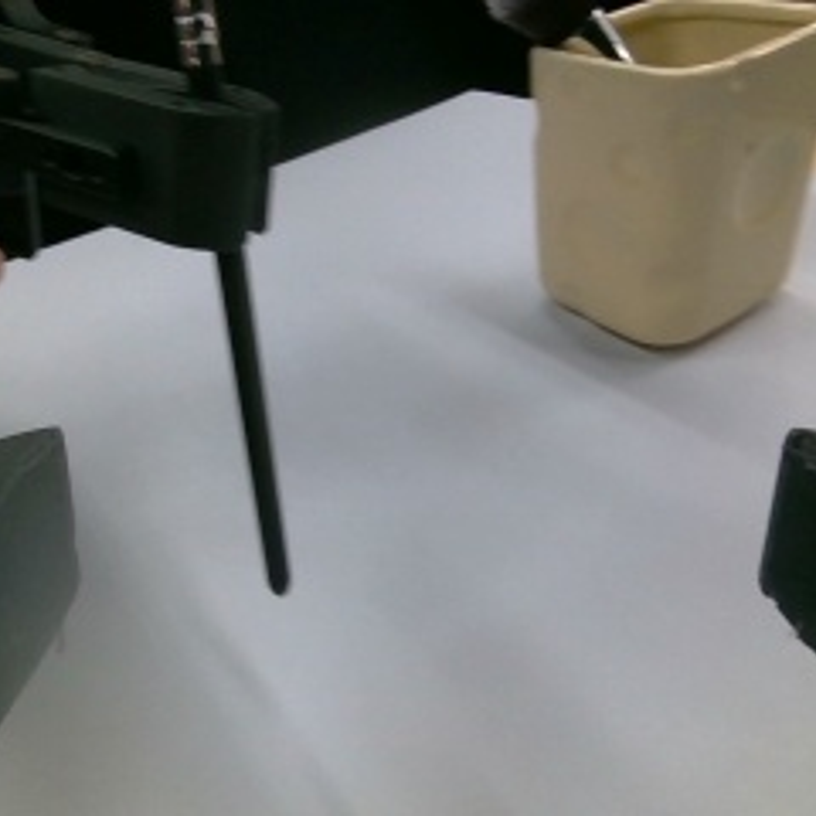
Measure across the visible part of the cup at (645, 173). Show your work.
Real size ≈ 9.6 cm
Endpoints: (538, 173), (810, 173)
Apparent size = 810 - 538 = 272 px
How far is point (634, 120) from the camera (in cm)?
24.1
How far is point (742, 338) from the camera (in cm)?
28.9
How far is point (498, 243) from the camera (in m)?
0.389
